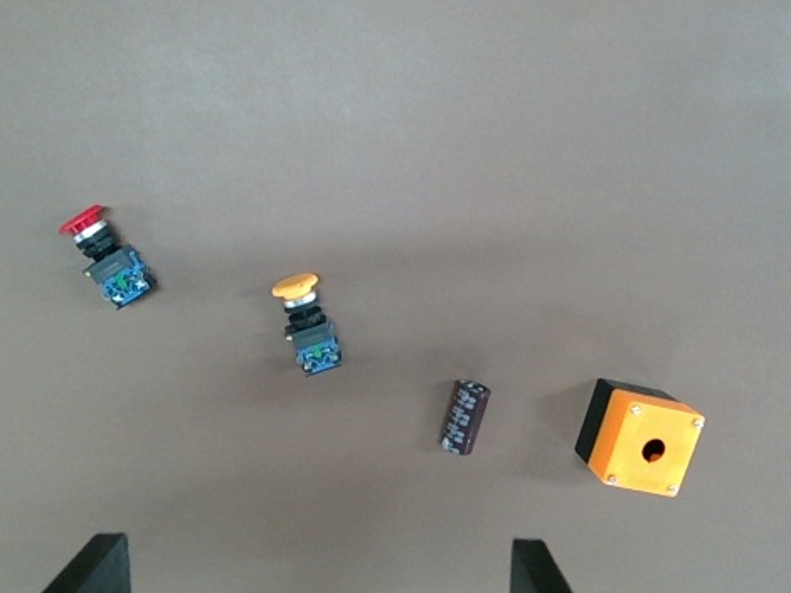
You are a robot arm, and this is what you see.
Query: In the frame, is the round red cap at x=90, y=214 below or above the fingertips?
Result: above
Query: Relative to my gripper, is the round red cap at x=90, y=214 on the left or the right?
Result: left
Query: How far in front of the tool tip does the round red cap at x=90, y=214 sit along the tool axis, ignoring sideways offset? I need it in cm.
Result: 35.4 centimetres
